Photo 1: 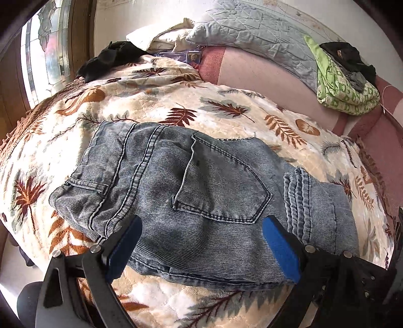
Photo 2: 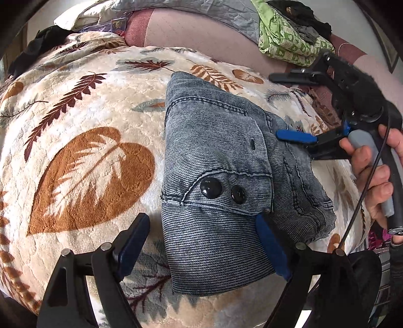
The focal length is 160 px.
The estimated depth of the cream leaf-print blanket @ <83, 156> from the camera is 12.7 centimeters.
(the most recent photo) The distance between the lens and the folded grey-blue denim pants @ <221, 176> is 10.6 centimeters.
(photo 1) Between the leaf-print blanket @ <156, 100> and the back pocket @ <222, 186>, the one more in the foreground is the back pocket.
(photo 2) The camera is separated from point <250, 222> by 9.9 centimeters.
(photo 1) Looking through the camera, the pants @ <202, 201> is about 16.3 centimeters away.
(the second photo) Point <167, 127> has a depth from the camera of 13.8 centimeters.
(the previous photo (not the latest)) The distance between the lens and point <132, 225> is 9.0 centimeters.
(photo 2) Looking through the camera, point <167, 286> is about 9.6 centimeters away.
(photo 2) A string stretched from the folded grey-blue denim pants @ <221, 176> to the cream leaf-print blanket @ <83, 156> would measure 14.1 centimeters.
